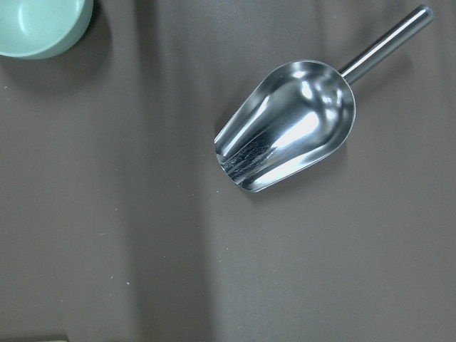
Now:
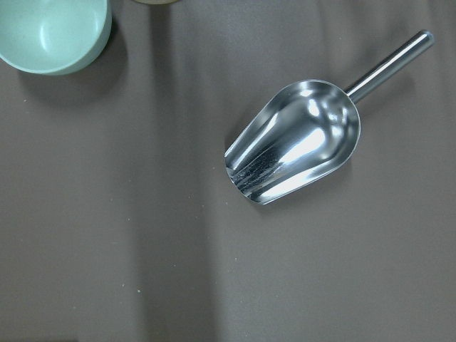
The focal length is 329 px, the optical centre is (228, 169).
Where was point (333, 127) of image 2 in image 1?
[328, 111]
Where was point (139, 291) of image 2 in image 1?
[128, 283]
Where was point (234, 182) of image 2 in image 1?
[225, 170]
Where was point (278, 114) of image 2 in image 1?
[269, 97]
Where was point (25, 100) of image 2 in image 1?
[5, 86]
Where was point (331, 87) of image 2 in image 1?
[325, 67]
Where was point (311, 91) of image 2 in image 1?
[304, 72]
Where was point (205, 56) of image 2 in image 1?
[193, 37]
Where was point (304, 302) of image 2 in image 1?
[299, 292]
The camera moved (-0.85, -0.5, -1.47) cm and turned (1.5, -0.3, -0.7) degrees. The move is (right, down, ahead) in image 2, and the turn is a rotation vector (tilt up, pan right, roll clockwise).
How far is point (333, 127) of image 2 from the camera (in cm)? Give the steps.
Same point in image 1: (328, 111)
Lens distortion: small
Without the rotation = (328, 111) rotated by (-1.5, 0.3, 0.7) degrees = (330, 121)
Shift in y = 121 - 127 = -6 px, too small to triangulate
Depth by eye ≈ 33.8 cm
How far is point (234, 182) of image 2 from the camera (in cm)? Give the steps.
Same point in image 1: (225, 170)
Lens distortion: small
Without the rotation = (225, 170) rotated by (-1.5, 0.3, 0.7) degrees = (227, 179)
Shift in x = 227 - 234 = -7 px, too small to triangulate
Depth by eye ≈ 36.2 cm
